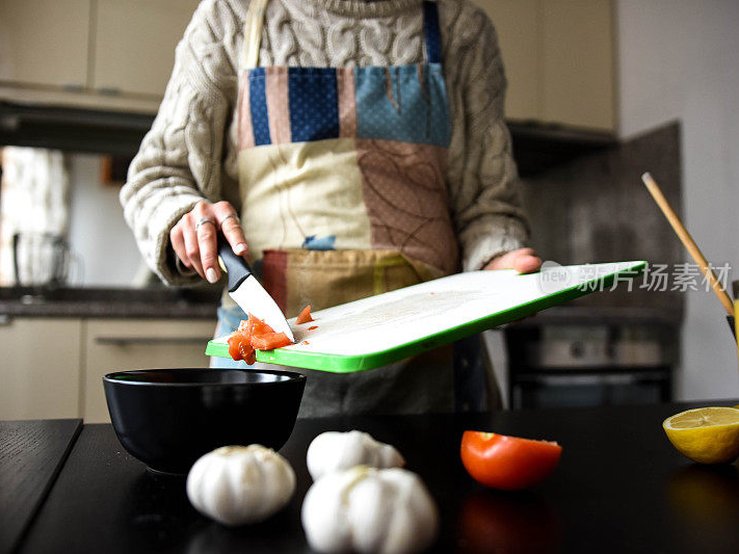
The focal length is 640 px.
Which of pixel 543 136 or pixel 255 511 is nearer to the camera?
pixel 255 511

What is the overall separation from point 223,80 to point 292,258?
0.85ft

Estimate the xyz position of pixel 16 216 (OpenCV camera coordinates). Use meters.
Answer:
(-1.23, -0.21, 2.20)

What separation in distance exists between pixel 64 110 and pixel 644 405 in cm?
191

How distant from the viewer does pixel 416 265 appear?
32.7 inches

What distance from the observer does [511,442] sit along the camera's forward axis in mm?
411

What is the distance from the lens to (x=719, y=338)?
203 cm

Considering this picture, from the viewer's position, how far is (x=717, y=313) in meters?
2.05

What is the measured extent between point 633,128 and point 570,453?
221cm

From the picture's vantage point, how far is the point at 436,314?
0.52m

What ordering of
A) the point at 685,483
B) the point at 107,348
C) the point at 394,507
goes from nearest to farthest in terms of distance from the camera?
the point at 394,507, the point at 685,483, the point at 107,348

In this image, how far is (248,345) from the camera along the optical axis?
556 mm

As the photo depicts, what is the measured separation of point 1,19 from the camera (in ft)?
6.30

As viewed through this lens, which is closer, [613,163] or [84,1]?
[84,1]

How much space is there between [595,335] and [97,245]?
173cm

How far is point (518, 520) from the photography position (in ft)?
1.22

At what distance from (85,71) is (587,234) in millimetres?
1942

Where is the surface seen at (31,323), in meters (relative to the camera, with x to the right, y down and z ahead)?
(-0.91, 0.13, 1.71)

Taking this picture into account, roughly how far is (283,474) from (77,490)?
0.16 meters

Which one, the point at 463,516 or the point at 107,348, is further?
the point at 107,348

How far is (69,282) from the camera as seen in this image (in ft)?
7.40

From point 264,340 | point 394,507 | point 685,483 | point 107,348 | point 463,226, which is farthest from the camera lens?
point 107,348

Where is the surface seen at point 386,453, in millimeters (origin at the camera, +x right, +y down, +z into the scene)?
(11, 115, 418)
